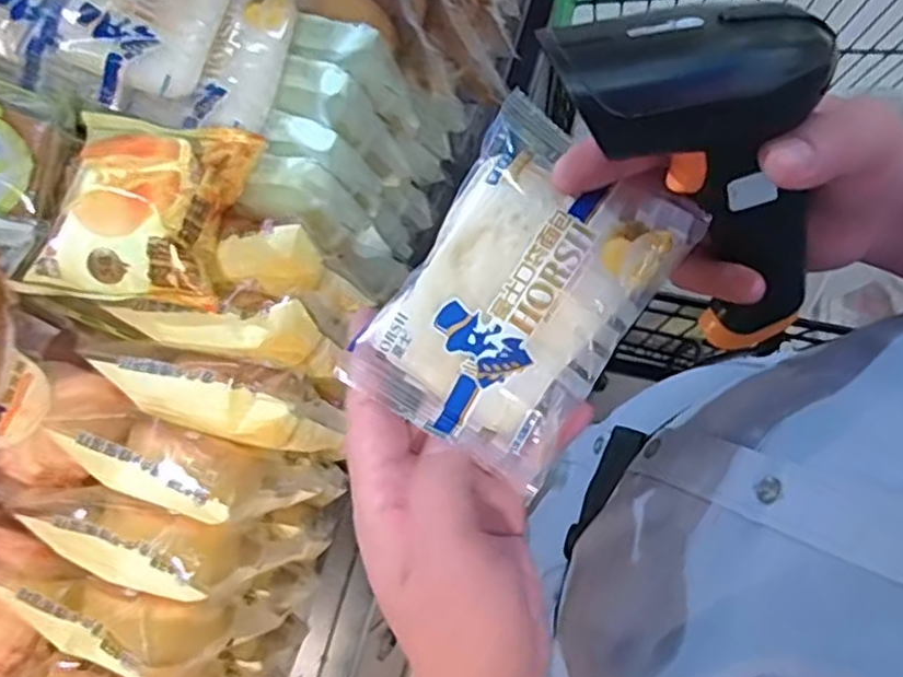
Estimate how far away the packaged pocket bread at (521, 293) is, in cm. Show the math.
Endpoints: (566, 135), (389, 409)
Actual span ~ 12.5 cm
Apparent span = sqrt((566 - 389)**2 + (409 - 135)**2) = 326 px
Focal length ~ 740 px
Distance from the camera = focal length * actual span / apparent span = 740 * 12.5 / 326 = 28.4 cm
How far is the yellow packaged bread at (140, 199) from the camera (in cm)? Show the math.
Endpoints: (20, 278), (217, 300)
Actual span ~ 10.4 cm
Apparent span = sqrt((217 - 20)**2 + (300 - 278)**2) = 198 px
Distance from the camera = focal length * actual span / apparent span = 740 * 10.4 / 198 = 38.9 cm
